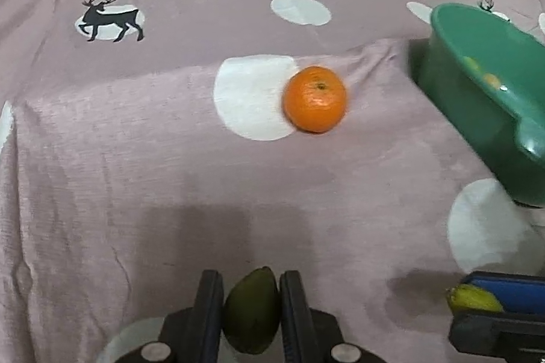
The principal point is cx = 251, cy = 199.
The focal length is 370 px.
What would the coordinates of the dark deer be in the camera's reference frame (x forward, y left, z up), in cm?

(31.3, 15.8, 17.1)

